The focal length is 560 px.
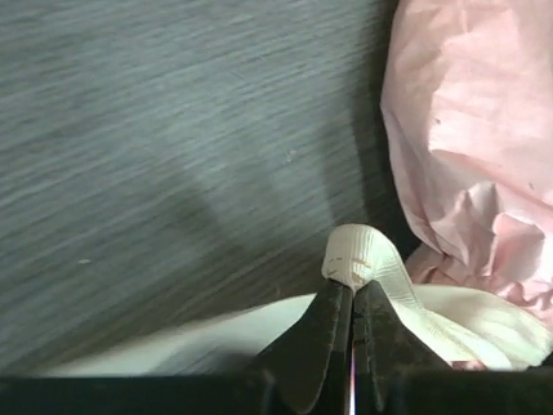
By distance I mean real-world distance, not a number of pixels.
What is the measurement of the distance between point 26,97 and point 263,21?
0.238 feet

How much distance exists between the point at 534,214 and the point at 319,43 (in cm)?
9.3

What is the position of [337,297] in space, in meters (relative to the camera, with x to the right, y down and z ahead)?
(0.014, 0.020, 0.122)

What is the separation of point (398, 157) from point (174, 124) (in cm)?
7.9

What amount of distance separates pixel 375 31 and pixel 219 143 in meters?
0.07

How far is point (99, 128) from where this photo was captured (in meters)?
0.16

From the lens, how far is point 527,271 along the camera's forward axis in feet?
0.58

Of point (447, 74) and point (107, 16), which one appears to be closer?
point (107, 16)

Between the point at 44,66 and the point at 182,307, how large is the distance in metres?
0.08

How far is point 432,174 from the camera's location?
7.22 inches

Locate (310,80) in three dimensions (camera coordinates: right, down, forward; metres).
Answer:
(0.012, -0.044, 0.192)

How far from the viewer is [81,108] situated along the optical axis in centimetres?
15.9

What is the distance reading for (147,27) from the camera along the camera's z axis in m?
0.16

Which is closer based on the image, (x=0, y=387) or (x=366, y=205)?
(x=0, y=387)

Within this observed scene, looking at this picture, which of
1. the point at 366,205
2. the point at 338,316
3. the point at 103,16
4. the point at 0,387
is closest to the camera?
the point at 0,387

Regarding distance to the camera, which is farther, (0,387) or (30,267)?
(30,267)

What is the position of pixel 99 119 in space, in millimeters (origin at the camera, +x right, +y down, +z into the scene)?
(-47, -24, 161)

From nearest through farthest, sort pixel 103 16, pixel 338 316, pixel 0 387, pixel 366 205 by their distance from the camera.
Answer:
pixel 0 387
pixel 338 316
pixel 103 16
pixel 366 205

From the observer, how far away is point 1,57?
0.484 feet

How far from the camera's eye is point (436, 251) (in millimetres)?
202

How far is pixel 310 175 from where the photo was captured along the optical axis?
19.9 centimetres

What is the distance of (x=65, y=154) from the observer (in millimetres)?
158

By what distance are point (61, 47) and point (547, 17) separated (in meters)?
0.15
